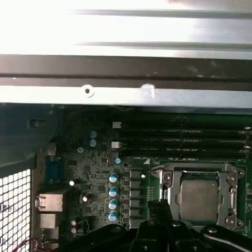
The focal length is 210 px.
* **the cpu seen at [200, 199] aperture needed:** 4.0 cm
